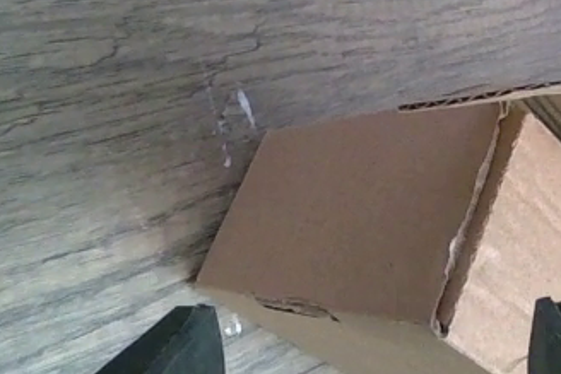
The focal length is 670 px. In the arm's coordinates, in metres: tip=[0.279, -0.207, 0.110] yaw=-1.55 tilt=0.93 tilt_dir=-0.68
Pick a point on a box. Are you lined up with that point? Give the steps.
Box: at (394, 243)
Where the gripper would land if it went straight down: (118, 305)
Offset right in the image ≈ 0.026 m
Offset up in the image ≈ 0.014 m
Image right, in the arm's axes = (cos(yaw), sin(yaw)) = (cos(-1.55), sin(-1.55)) = (0.021, -1.000)
Image up, in the arm's axes = (-sin(yaw), cos(yaw)) = (1.000, 0.021)
Move = offset right × image right + offset up × image up = 0.026 × (0.021, -1.000) + 0.014 × (1.000, 0.021) = (0.015, -0.026) m
Target = tip + move = (0.279, -0.207) + (0.015, -0.026) = (0.294, -0.233) m
Distance to move = √(0.015² + (-0.026)²) = 0.030 m
Lined up (within 0.02 m)? 0.030 ≥ 0.02, so no
